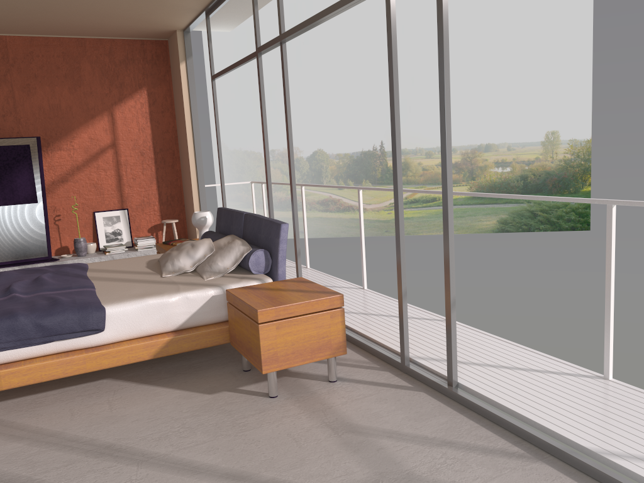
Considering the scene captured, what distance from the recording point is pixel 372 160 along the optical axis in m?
24.0

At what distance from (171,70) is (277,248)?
16.3 feet

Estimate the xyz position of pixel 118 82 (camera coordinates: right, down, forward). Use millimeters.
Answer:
(-2808, -2200, 7698)

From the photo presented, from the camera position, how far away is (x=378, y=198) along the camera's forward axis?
24181 millimetres

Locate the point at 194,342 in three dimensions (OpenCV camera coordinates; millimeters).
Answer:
(-853, 672, 3716)

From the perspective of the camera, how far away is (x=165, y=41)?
26.0 feet

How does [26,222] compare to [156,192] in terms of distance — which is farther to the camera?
[156,192]

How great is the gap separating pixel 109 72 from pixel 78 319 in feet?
17.3

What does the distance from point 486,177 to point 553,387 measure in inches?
826

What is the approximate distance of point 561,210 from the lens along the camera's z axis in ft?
74.1

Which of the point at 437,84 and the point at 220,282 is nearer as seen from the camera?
the point at 220,282

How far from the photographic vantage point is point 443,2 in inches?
113

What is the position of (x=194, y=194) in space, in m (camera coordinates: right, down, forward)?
(-1.77, -0.66, 7.76)

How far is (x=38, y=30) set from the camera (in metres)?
6.97

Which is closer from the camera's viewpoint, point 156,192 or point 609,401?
point 609,401

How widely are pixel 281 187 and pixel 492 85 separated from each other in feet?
32.3

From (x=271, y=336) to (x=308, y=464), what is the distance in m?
0.84

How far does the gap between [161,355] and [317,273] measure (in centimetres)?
294

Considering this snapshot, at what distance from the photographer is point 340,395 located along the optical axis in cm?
332

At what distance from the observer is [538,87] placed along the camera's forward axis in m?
22.0

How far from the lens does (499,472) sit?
2.44m

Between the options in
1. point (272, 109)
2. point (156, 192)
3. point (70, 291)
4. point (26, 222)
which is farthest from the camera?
point (272, 109)

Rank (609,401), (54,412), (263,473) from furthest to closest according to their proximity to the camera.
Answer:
(54,412) > (609,401) > (263,473)
